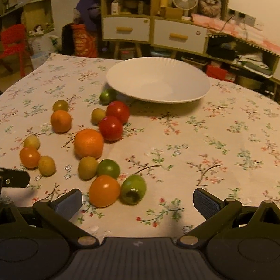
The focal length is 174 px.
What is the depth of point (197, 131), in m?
0.271
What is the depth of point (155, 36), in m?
1.016
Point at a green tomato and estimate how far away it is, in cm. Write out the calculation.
Location: (133, 189)
Opposite edges: (131, 205), (135, 174)
Size in pixels = √((135 − 131)² + (205 − 174)²) = 31 px
True size ≈ 3.4 cm
Depth = focal length × true size / size in pixels = 174 × 3.4 / 31 = 19.1 cm
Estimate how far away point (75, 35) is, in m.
1.175
